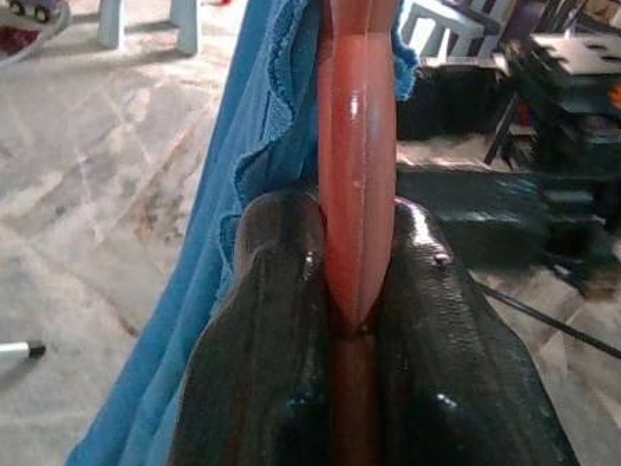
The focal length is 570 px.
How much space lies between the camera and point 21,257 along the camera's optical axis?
1056mm

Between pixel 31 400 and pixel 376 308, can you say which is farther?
pixel 31 400

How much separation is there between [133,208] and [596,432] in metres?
1.05

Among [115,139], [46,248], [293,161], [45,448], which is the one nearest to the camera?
[293,161]

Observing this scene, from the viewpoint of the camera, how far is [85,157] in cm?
132.2

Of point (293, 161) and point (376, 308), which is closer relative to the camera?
point (376, 308)

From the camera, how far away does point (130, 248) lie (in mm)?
1144

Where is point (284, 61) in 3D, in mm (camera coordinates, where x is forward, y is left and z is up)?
(87, 4, 27)

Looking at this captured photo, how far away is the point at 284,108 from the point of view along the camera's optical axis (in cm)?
9.1

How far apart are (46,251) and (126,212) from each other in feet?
0.63

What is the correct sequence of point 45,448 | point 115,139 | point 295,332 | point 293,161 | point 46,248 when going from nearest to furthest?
1. point 295,332
2. point 293,161
3. point 45,448
4. point 46,248
5. point 115,139

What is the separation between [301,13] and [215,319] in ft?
0.16

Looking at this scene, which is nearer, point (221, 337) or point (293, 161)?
point (221, 337)

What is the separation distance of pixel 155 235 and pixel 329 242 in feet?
3.82

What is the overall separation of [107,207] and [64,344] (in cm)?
36.0

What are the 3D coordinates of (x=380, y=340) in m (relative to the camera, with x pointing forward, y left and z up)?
(0.068, -0.008, -0.013)

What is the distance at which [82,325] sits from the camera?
98.5cm

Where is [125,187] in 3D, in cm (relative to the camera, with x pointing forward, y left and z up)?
(127.8, 42.4, 10.4)

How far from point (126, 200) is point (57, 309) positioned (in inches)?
12.96

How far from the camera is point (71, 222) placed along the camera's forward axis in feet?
3.79

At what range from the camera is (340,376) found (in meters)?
0.07

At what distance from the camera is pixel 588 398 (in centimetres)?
118.0

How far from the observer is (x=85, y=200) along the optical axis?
1.21m
